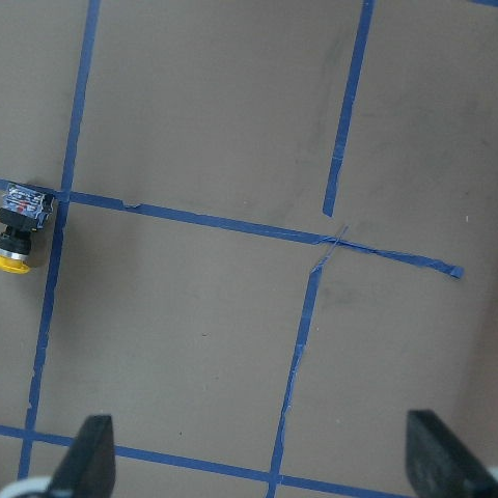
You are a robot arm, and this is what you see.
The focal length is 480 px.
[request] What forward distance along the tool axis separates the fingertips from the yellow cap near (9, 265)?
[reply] Approx. 26.6 cm.
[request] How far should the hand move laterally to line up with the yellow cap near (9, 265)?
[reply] My estimate is 20.0 cm left.
